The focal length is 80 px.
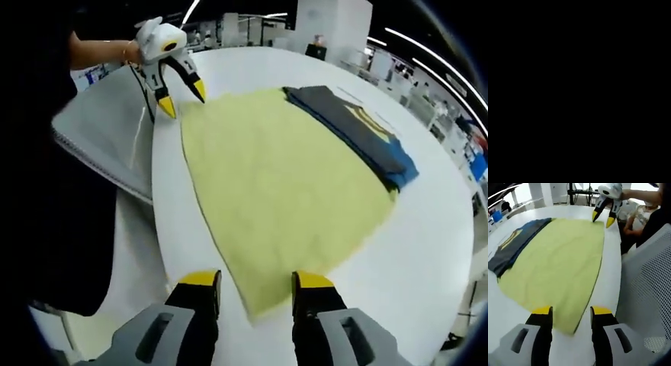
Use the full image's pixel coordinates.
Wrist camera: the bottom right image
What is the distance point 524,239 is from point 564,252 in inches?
6.93

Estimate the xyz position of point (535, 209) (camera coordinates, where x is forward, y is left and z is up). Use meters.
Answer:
(0.510, 0.408, 0.646)

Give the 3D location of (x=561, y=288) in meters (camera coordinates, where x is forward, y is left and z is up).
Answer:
(0.144, 0.033, -0.026)

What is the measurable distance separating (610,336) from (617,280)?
0.13 metres

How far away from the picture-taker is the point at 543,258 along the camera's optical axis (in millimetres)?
179

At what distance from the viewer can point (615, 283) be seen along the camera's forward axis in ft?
0.51

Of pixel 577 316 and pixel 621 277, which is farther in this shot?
pixel 621 277

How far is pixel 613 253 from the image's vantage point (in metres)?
0.20

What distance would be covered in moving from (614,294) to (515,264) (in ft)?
0.83

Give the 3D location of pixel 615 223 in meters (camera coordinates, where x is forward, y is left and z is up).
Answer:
(0.296, -0.173, 0.232)

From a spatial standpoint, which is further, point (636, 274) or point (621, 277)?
point (621, 277)

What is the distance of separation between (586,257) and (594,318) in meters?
0.14

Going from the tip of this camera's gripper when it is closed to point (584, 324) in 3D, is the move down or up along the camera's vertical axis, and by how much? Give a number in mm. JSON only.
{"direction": "down", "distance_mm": 37}

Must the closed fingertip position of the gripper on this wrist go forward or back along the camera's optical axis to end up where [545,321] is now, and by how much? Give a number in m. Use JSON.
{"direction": "back", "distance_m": 0.055}

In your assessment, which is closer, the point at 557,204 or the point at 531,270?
the point at 531,270

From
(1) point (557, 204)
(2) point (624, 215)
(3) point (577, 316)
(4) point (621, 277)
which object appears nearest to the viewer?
(3) point (577, 316)

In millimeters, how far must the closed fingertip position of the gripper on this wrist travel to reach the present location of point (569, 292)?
23

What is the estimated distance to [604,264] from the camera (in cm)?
17.6

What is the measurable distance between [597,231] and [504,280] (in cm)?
31.8

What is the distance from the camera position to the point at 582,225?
260 millimetres

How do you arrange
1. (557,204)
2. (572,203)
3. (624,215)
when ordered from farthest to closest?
(557,204)
(624,215)
(572,203)

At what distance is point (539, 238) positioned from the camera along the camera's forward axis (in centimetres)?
22.3

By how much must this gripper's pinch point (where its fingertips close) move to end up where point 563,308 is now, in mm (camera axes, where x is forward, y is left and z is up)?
(2, 10, -11)

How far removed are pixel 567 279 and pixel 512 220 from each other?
84.0cm

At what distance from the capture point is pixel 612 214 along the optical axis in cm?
21.5

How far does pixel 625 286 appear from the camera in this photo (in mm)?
159

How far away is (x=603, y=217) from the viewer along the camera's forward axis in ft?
1.05
